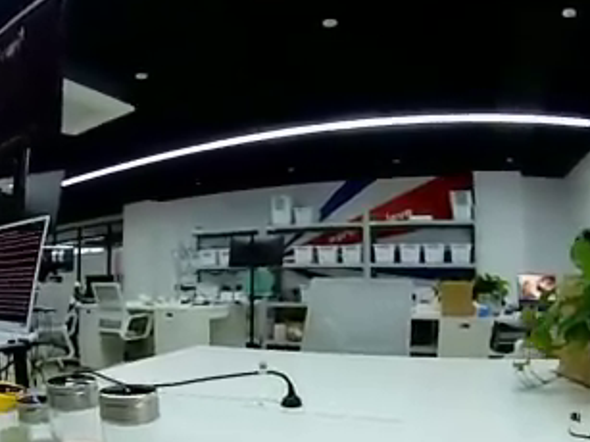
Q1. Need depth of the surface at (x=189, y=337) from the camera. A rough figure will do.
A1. approximately 12 ft

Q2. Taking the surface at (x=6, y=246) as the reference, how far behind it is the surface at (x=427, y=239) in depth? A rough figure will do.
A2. approximately 15 ft

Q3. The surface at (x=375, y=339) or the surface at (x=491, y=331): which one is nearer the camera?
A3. the surface at (x=375, y=339)

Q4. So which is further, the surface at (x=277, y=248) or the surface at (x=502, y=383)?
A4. the surface at (x=277, y=248)

